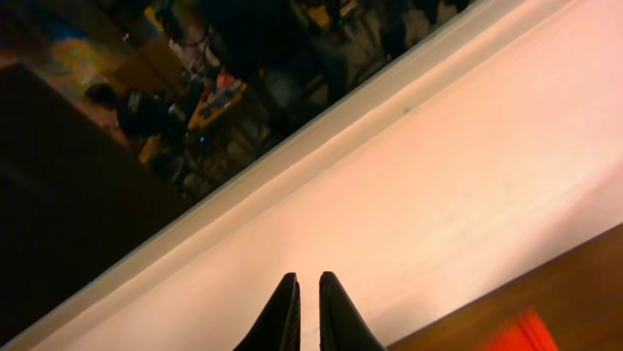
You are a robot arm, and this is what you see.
From where the picture was taken, the surface at (585, 25) is about 294 millimeters away.
The estimated depth of the surface at (65, 119) from the camera is 1035 millimeters.
Measured from the camera, the surface at (573, 303) is 424 millimeters away.
The surface at (417, 85) lies at roughly 304 millimeters from the camera.
Of the pair the surface at (266, 231) and the surface at (129, 97), the one farther out is the surface at (129, 97).
The distance between the lens and the surface at (445, 217) is 397 millimeters.
